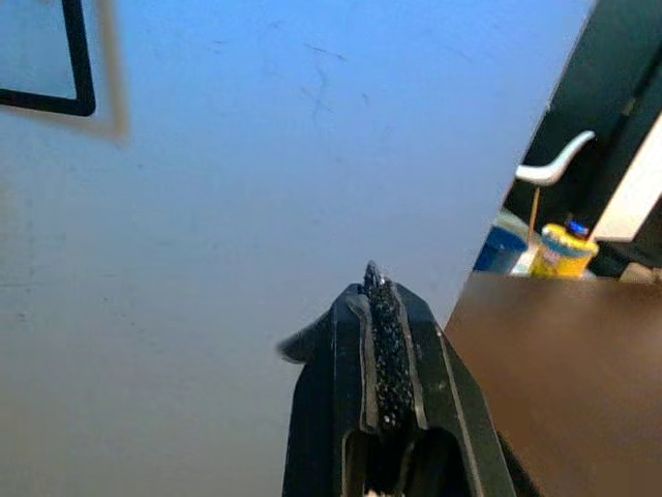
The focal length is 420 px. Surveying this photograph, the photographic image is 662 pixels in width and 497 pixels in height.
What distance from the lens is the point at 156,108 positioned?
0.218 m

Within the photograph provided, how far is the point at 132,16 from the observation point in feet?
0.638

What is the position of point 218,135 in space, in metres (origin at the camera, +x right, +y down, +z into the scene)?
(-0.061, -0.057, 0.229)

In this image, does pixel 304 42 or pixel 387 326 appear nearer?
pixel 387 326

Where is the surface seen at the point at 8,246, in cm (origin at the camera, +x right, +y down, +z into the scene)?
(-18.5, 0.5, 24.0)

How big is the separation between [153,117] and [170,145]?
0.016 metres

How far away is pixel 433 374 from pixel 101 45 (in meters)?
0.215

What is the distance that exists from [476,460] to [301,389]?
3.3 centimetres

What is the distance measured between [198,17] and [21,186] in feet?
0.432

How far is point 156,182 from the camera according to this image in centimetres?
23.6

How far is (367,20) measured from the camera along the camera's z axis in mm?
211

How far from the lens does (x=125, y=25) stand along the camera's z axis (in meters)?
0.196

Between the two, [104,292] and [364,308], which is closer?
[364,308]

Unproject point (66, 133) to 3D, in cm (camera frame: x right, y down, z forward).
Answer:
(-13.6, -5.5, 21.6)

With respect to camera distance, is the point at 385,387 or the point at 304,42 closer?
the point at 385,387

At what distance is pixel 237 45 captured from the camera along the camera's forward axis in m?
0.209

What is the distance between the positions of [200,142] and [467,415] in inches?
7.99

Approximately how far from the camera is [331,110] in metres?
0.230

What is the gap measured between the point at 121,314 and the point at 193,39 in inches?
7.03

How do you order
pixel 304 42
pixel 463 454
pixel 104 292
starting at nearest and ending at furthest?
pixel 463 454 < pixel 304 42 < pixel 104 292

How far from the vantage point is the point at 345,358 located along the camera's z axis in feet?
0.264

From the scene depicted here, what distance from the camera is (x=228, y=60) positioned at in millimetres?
212

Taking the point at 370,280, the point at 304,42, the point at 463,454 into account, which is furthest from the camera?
the point at 304,42
